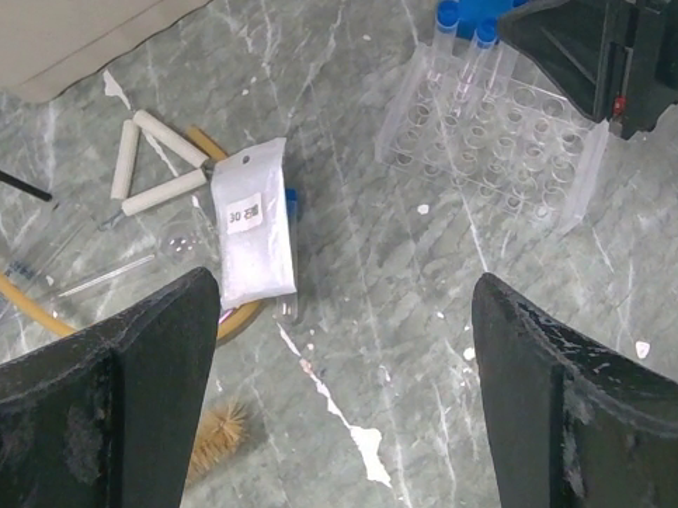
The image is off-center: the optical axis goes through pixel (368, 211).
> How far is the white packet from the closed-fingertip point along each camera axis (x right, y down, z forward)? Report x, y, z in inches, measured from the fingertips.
[-2.6, -1.5, 8.7]
